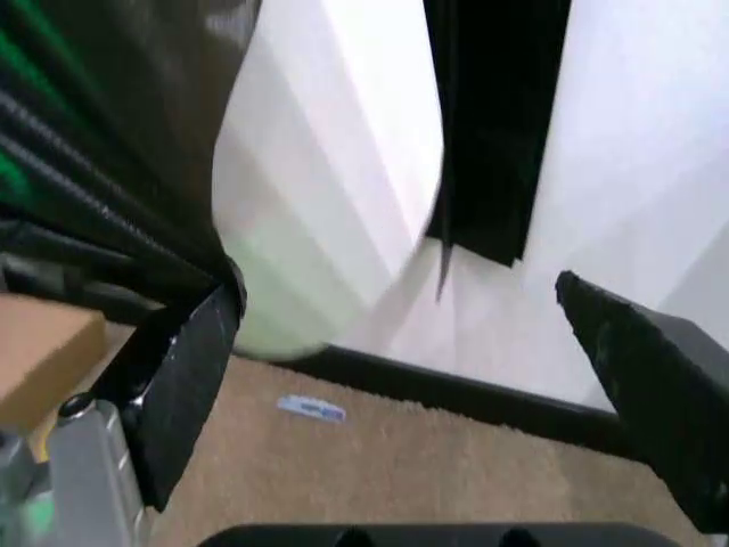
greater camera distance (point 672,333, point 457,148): point 457,148
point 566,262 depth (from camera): 44 centimetres
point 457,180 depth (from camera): 42 centimetres
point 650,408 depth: 8 centimetres
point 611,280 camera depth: 44 centimetres
